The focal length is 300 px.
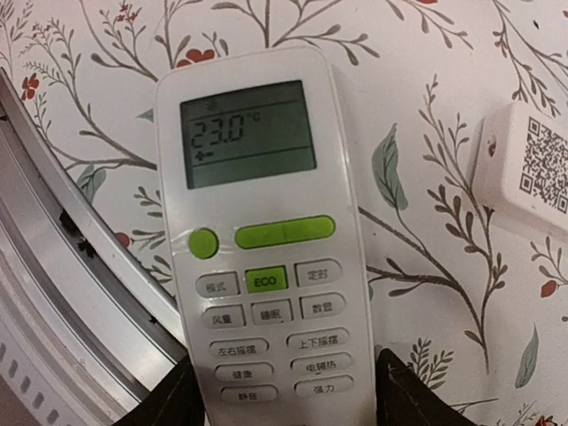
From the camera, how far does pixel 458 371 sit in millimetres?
93

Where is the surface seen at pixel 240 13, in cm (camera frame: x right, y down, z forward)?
(-1.7, -7.5, 9.7)

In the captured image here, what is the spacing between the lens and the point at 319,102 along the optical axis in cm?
7.9

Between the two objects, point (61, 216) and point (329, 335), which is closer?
point (329, 335)

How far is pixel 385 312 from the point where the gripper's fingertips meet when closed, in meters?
0.037

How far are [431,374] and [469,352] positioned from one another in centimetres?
1.7

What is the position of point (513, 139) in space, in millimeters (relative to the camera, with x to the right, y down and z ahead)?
(70, -22, 73)

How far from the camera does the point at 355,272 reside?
0.254ft

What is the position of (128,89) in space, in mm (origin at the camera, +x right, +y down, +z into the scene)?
(-60, -47, 99)

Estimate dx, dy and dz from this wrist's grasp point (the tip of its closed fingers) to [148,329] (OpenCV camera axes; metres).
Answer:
(-0.052, -0.009, 0.005)

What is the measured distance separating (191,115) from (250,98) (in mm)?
17

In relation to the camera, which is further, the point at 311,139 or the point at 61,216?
the point at 61,216

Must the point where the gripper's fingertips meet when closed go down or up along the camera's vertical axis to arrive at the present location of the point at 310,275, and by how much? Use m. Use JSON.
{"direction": "up", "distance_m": 0.036}

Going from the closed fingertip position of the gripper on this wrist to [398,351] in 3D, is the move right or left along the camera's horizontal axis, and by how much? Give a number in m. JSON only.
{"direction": "right", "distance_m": 0.039}

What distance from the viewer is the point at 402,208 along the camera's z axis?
0.311 ft

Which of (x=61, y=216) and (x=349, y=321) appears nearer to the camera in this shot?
(x=349, y=321)

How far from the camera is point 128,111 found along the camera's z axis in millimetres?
99

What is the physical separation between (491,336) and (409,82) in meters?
0.101

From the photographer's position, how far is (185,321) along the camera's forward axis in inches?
3.08

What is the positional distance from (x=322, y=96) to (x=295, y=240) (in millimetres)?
40

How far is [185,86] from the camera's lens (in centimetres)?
7.9

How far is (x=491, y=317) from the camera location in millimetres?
93

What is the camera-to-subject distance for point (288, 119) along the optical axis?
0.079 meters

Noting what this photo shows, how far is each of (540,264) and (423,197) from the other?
2.52 inches

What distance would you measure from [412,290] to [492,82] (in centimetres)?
8.7
